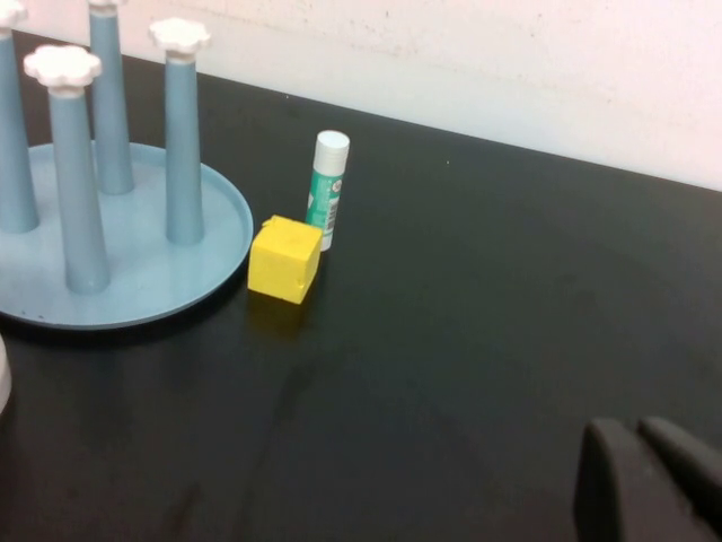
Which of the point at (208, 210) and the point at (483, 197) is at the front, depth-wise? The point at (208, 210).
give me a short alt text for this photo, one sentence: a yellow block and a glue stick on a dark table beside a light blue round base with upright posts.
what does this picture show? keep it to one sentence it shows a dark tabletop against a white wall, with a blue round base holding tall posts on the left, a yellow block and a glue stick near it, and part of a dark gripper in the bottom right corner.
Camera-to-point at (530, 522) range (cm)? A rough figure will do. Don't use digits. Thirty-four centimetres.
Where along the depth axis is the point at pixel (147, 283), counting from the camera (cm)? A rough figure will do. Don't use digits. Forty-one centimetres.
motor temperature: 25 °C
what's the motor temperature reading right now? the motor temperature is 25 °c.
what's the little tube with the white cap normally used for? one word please gluing
